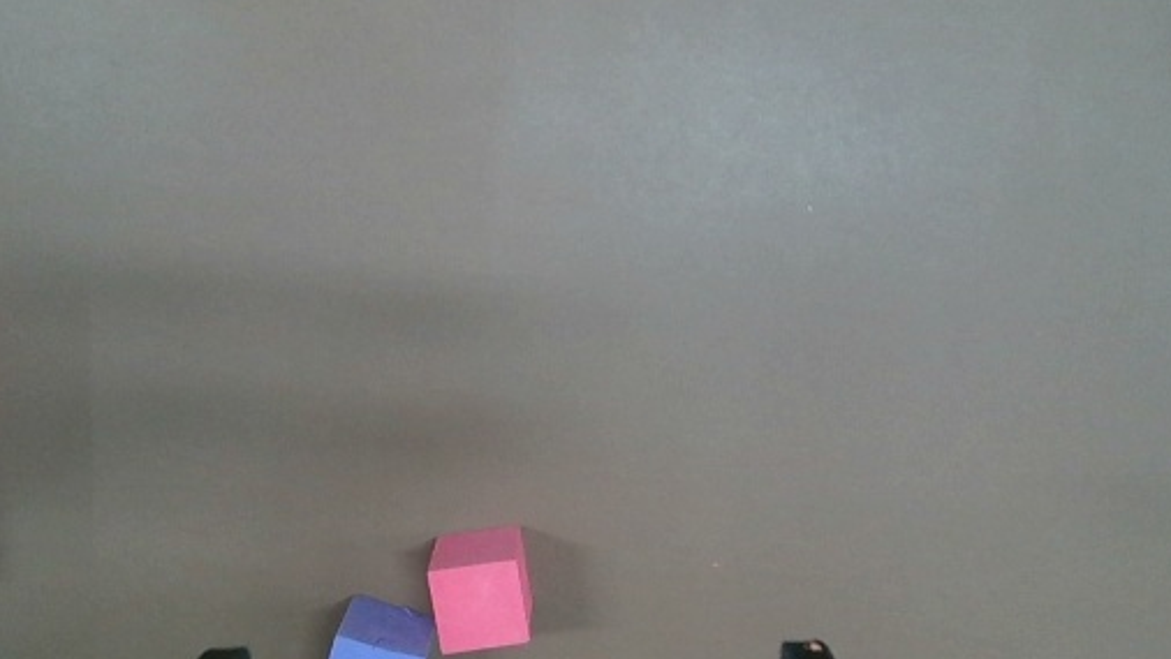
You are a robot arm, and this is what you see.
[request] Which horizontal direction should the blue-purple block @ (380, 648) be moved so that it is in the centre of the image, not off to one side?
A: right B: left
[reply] A
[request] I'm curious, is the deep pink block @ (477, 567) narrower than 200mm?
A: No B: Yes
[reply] B
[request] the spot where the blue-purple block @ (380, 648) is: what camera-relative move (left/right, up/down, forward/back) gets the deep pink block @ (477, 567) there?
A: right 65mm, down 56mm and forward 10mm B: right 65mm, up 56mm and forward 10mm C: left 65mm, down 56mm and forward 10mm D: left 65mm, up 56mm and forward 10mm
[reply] C
